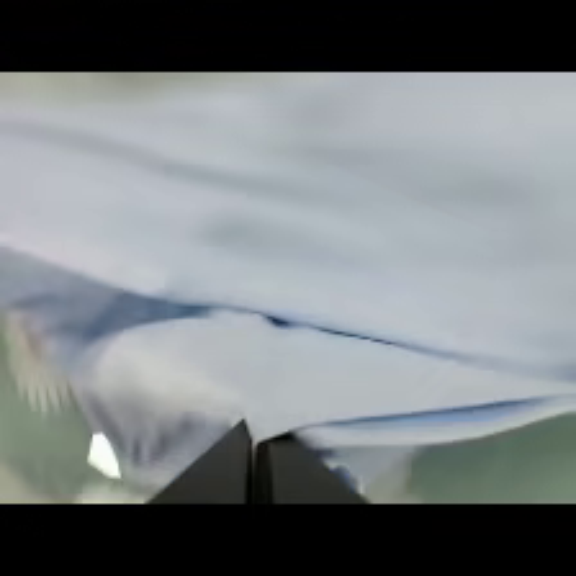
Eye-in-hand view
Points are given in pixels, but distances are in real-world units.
For the log: distance between pixel (327, 489) and pixel (212, 464)? Just about 1.3 inches.
Quick check: how far is pixel (289, 477) from pixel (201, 479)? Estimated: 0.9 inches.
Tell me how far into the scene pixel (201, 479) sits, measured from the camera. Around 5.6 inches.
From the viewpoint of this shot, is pixel (212, 464) under 13 inches away? Reply YES or NO. YES
How far away from the viewer does pixel (327, 489) sit? About 5.4 inches from the camera.
What's the depth to pixel (289, 477)? Looks like 5.8 inches.
